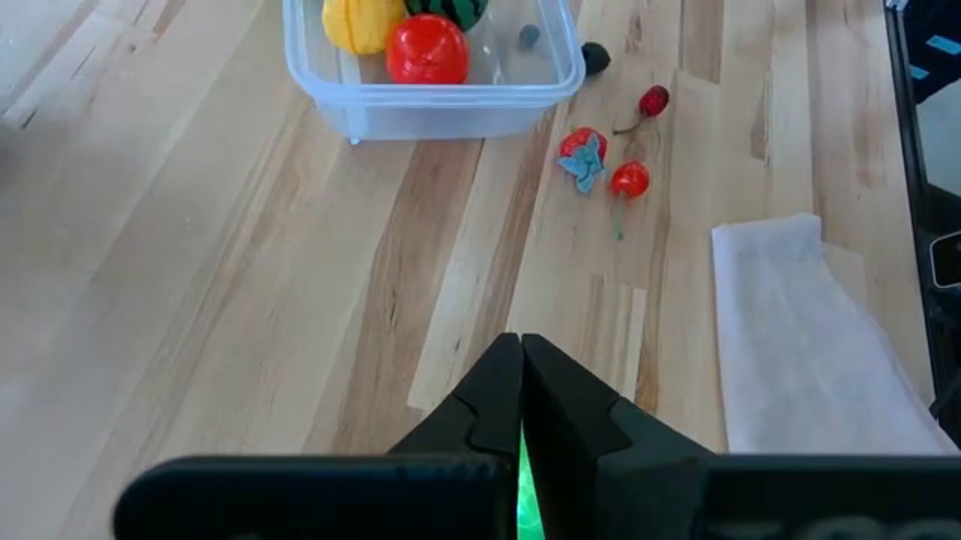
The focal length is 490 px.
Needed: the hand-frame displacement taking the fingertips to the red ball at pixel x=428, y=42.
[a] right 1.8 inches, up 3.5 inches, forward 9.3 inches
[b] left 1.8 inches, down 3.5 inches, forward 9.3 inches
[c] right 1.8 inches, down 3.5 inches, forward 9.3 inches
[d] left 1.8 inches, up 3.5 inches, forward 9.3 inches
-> d
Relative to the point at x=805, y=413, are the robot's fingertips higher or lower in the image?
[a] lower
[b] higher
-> b
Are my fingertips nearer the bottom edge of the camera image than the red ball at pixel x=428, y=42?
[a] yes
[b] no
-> a
